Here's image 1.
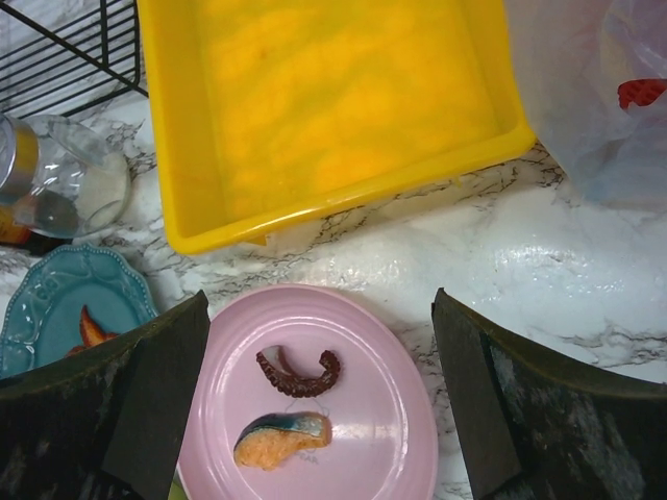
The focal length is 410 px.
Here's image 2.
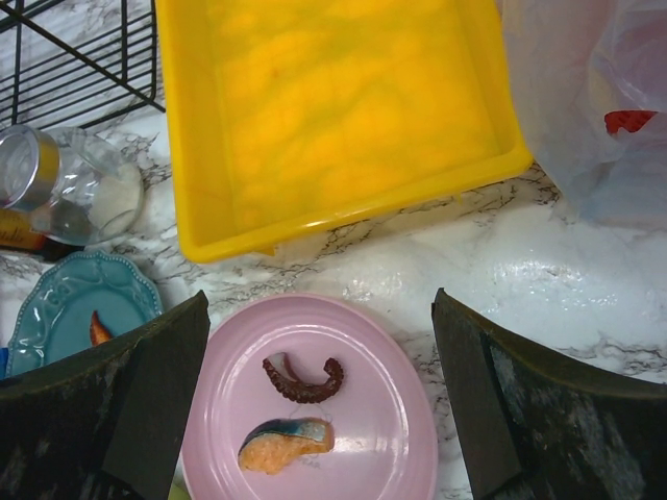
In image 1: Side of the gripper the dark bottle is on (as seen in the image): left
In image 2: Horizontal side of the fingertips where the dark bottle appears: left
